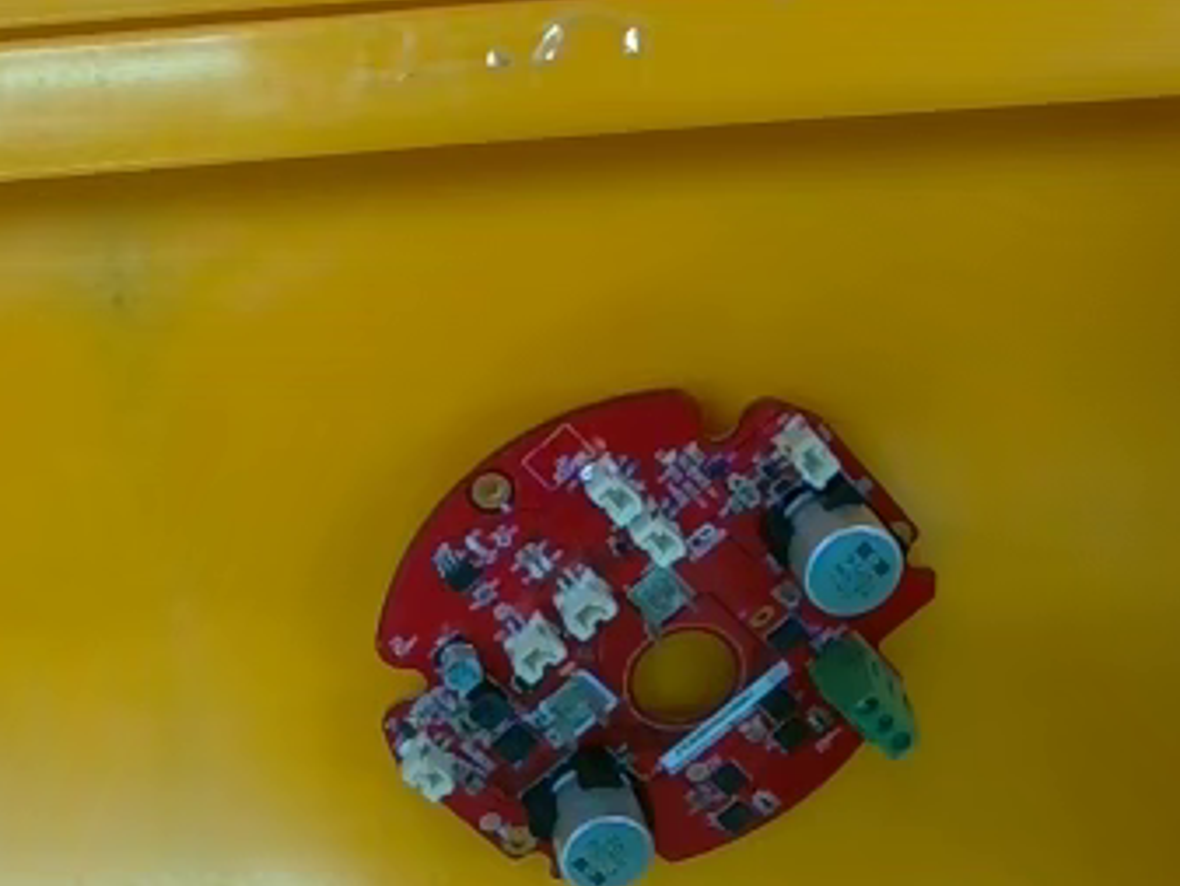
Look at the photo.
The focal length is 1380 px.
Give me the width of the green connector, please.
0.011 metres.
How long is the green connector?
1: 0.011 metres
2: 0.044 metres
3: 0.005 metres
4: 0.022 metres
4: 0.022 metres
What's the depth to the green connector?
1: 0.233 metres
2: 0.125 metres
1: 0.233 metres
